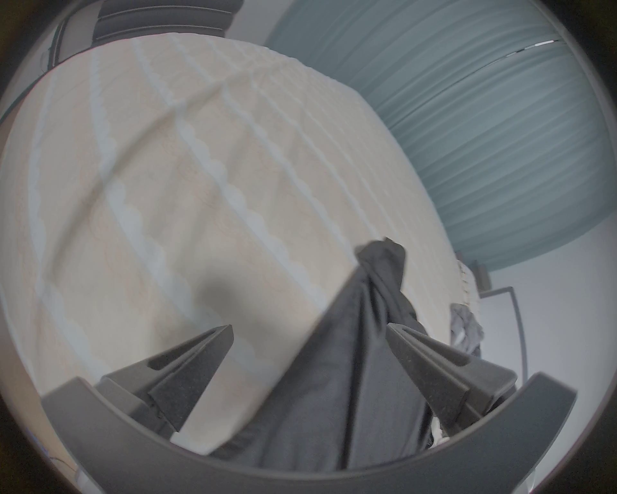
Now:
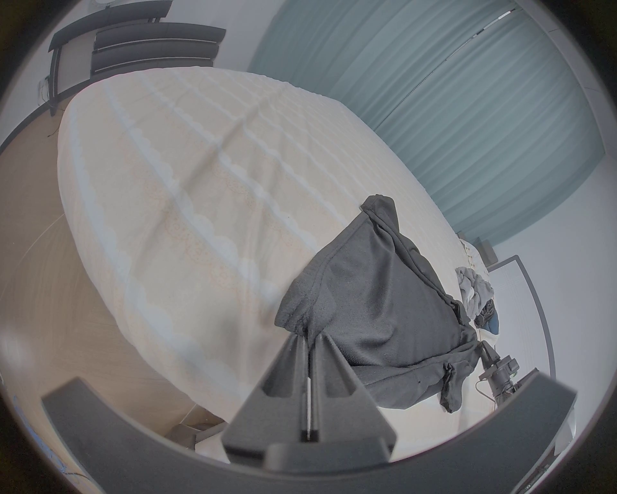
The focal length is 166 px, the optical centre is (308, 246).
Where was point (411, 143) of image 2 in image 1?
[427, 150]
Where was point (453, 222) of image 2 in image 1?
[455, 240]
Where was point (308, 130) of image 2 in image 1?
[300, 123]
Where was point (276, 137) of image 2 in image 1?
[234, 135]
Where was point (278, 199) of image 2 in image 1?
[194, 281]
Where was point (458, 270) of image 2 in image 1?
[452, 307]
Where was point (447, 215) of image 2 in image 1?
[450, 233]
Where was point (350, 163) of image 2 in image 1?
[352, 178]
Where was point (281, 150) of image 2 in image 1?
[232, 161]
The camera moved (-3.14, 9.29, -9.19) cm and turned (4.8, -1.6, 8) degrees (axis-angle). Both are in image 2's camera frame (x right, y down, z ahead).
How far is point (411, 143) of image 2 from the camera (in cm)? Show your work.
Same point in image 1: (427, 150)
Lens distortion: too large to triangulate
Depth by eye ≈ 113.1 cm
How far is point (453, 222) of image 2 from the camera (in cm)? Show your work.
Same point in image 1: (455, 240)
Lens distortion: too large to triangulate
Depth by eye ≈ 130.4 cm
